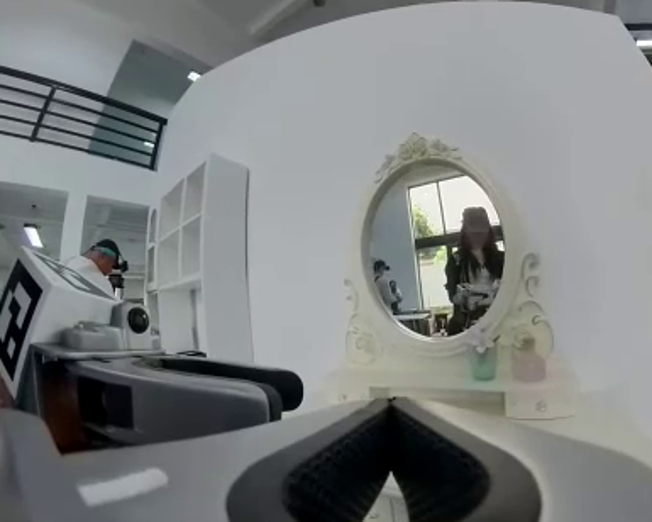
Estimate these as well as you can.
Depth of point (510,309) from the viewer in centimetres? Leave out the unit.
55.3
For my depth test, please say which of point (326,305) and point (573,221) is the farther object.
point (326,305)
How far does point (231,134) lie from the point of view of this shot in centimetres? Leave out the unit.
170.8
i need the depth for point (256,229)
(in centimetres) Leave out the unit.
135.0
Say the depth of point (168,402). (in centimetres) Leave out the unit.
9.5
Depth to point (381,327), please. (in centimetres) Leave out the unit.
78.9
